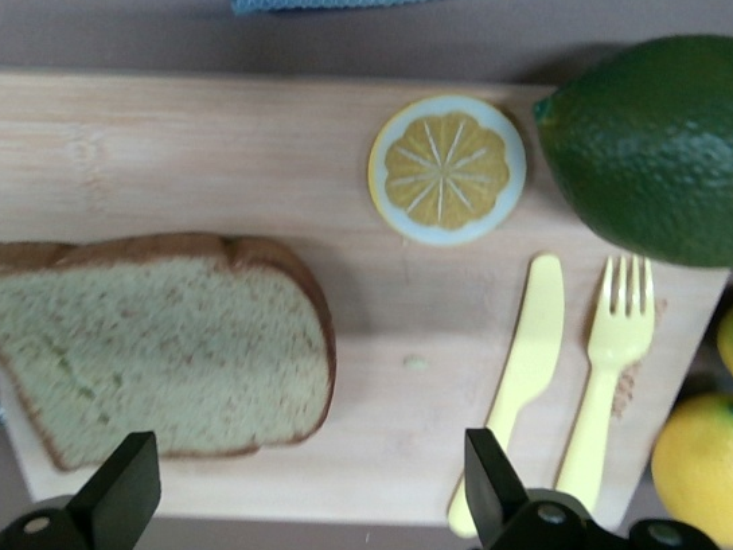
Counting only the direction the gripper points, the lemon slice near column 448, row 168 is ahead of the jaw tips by 39 millimetres.
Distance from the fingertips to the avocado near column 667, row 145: 131 millimetres.
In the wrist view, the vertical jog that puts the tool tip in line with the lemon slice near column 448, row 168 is 85 millimetres up.
